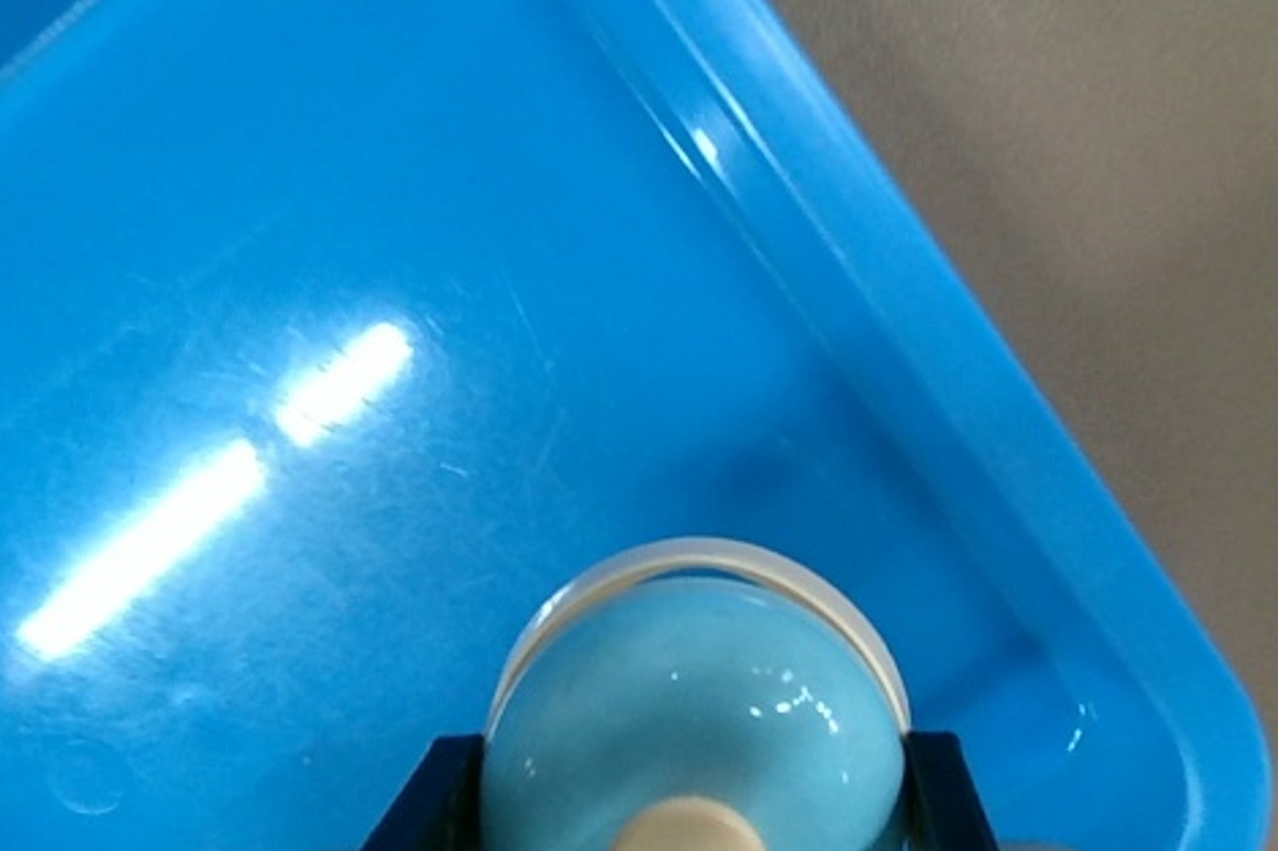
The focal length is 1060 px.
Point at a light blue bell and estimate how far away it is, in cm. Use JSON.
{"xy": [697, 814], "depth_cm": 12.6}
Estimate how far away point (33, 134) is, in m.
0.18
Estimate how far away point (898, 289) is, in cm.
15.6
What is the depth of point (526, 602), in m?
0.20
